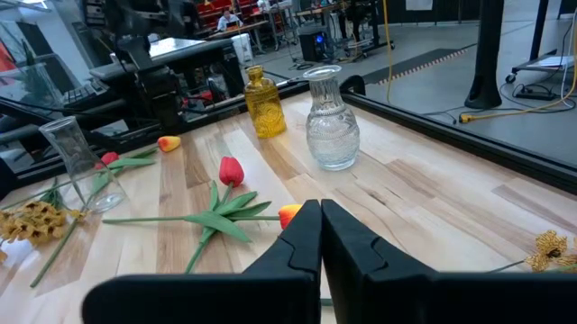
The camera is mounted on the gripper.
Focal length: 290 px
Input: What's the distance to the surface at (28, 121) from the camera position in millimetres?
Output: ~580 millimeters.
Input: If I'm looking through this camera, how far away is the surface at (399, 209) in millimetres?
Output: ~313 millimeters.
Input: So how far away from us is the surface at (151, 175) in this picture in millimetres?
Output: ~526 millimeters.
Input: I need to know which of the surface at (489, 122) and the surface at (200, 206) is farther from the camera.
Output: The surface at (489, 122).
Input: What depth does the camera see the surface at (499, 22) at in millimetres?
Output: ~2238 millimeters.
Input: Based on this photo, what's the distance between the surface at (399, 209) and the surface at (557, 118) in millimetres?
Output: ~2604 millimeters.
